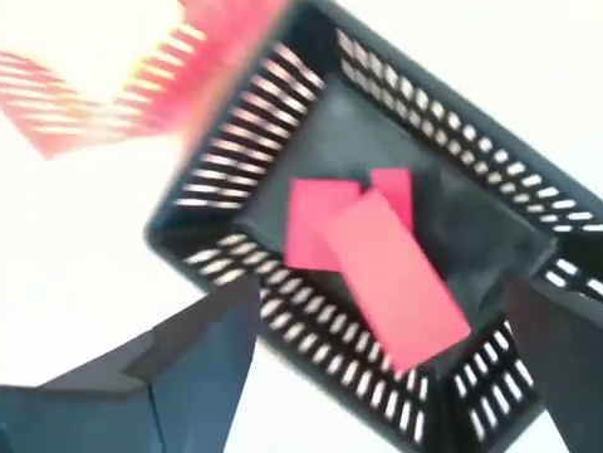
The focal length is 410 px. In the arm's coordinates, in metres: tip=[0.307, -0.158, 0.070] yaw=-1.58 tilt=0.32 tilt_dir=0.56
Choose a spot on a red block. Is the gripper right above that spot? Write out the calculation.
Red block: at (405, 301)
Spot straight below the gripper: (395, 266)
Gap right in the image: about 0.004 m
Gap up in the image: about -0.012 m
Image right, in the arm's axes = (cos(yaw), sin(yaw)) = (cos(-1.58), sin(-1.58)) = (-0.009, -1.000)
Image up, in the arm's axes = (-sin(yaw), cos(yaw)) = (1.000, -0.009)
Move = gap right * image right + gap up * image up = 0.004 * (-0.009, -1.000) + (-0.012) * (1.000, -0.009) = (-0.012, -0.004) m
New position = tip + move = (0.307, -0.158) + (-0.012, -0.004) = (0.295, -0.162) m
Length of the move = sqrt((-0.012)^2 + (-0.004)^2) = 0.013 m
Lined up (within 0.02 m)? 0.013 < 0.02, so yes
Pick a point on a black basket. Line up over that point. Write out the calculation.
Black basket: at (336, 107)
Spot straight below the gripper: (395, 266)
Gap right in the image: about -0.031 m
Gap up in the image: about 0.066 m
Image right, in the arm's axes = (cos(yaw), sin(yaw)) = (cos(-1.58), sin(-1.58)) = (-0.009, -1.000)
Image up, in the arm's axes = (-sin(yaw), cos(yaw)) = (1.000, -0.009)
Move = gap right * image right + gap up * image up = -0.031 * (-0.009, -1.000) + 0.066 * (1.000, -0.009) = (0.066, 0.030) m
New position = tip + move = (0.307, -0.158) + (0.066, 0.030) = (0.373, -0.128) m
Length of the move = sqrt(0.066^2 + 0.030^2) = 0.072 m
Lined up to begin with (within 0.02 m)? 0.072 >= 0.02, so no
